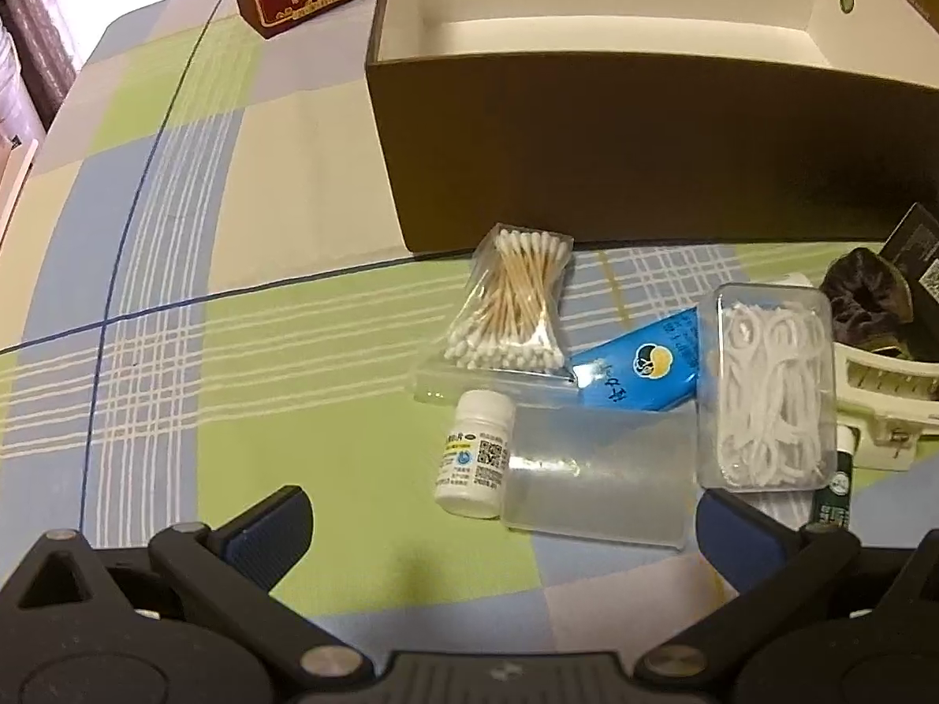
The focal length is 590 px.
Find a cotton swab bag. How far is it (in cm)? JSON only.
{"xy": [514, 304], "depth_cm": 26.6}
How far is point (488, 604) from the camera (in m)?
0.218
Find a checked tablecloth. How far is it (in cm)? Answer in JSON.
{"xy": [139, 336], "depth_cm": 28.4}
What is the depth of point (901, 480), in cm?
23.5
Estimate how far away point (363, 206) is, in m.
0.325
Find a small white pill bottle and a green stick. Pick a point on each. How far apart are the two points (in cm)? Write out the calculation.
Small white pill bottle: at (475, 454), depth ≈ 22.4 cm
Green stick: at (837, 493), depth ≈ 22.1 cm
Offset in the image plane ≈ 15.8 cm
Depth offset = 22.4 - 22.1 = 0.3 cm
Distance = sqrt(offset in the image plane^2 + depth offset^2) = sqrt(15.8^2 + 0.3^2) = 15.8 cm
